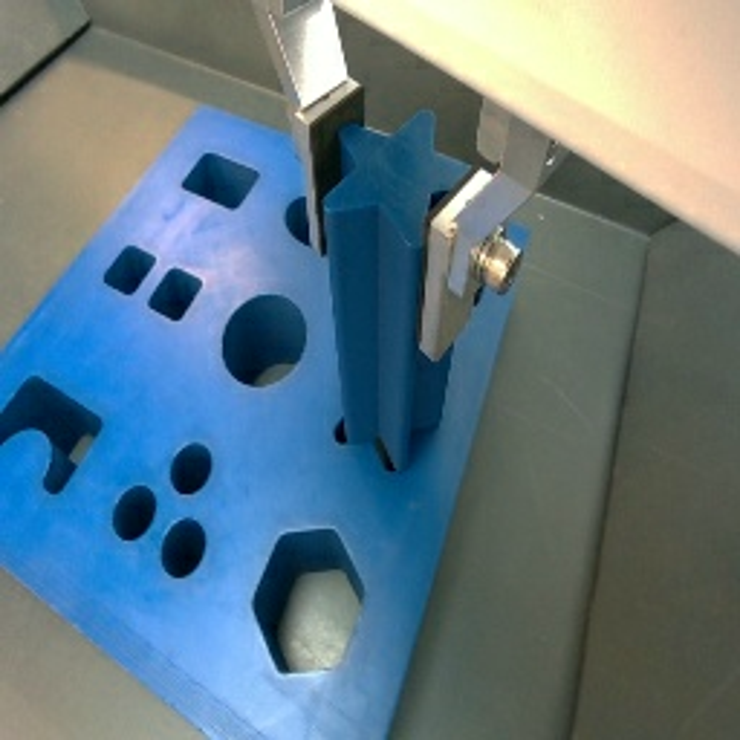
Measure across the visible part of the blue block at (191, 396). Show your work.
Real size ≈ 22.1 cm
Endpoints: (50, 296), (435, 569)
Apparent size = √((435 − 50)² + (569 − 296)²) = 472 px
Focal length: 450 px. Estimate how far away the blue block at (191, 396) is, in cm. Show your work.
Distance = focal length × real size ÷ apparent size = 450 × 22.1 ÷ 472 = 21.1 cm
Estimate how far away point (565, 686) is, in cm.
20.1
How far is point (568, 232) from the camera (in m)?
0.31
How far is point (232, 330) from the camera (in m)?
0.23
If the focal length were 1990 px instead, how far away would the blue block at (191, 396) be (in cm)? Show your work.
Distance = focal length × real size ÷ apparent size = 1990 × 22.1 ÷ 472 = 93.2 cm
